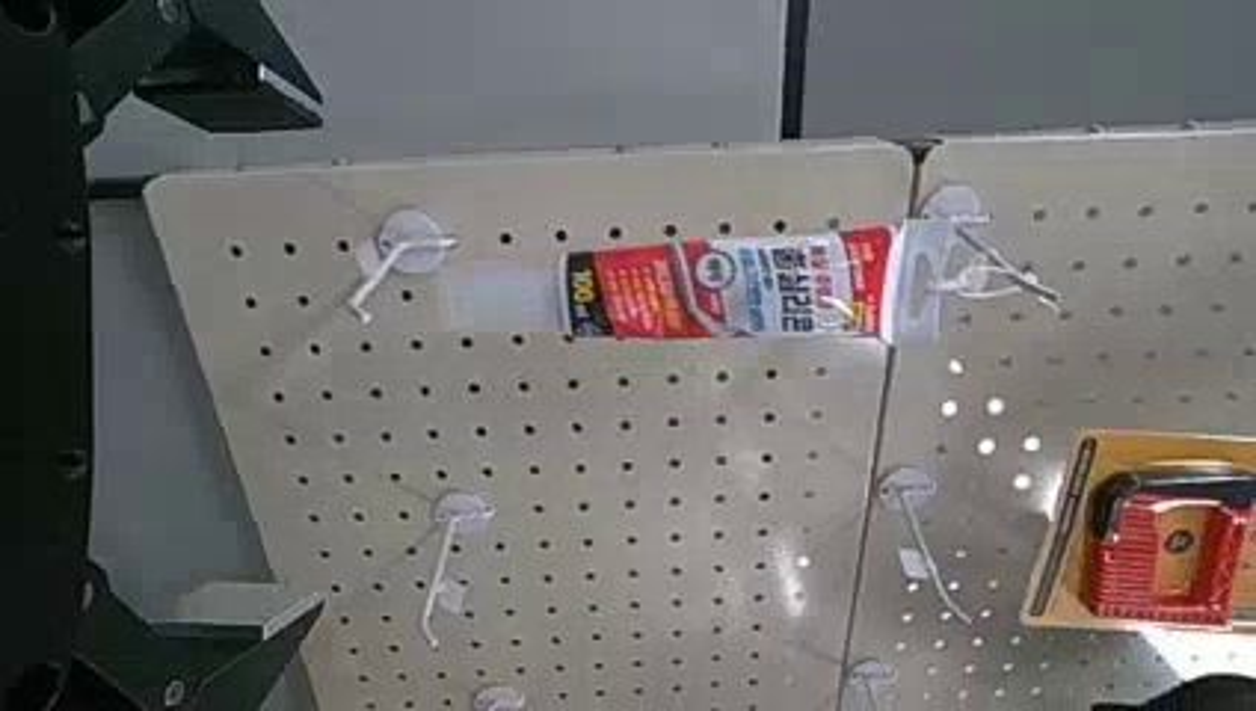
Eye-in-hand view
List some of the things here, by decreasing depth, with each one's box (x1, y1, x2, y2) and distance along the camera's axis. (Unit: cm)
- beige metal pegboard: [148, 142, 912, 711], 41.8 cm
- white pegboard hook: [877, 468, 972, 625], 40.9 cm
- white pegboard hook: [421, 492, 495, 649], 40.5 cm
- beige metal pegboard: [850, 130, 1256, 708], 34.8 cm
- white pegboard hook: [347, 210, 456, 323], 33.3 cm
- red tool in packaging: [1084, 465, 1256, 628], 32.8 cm

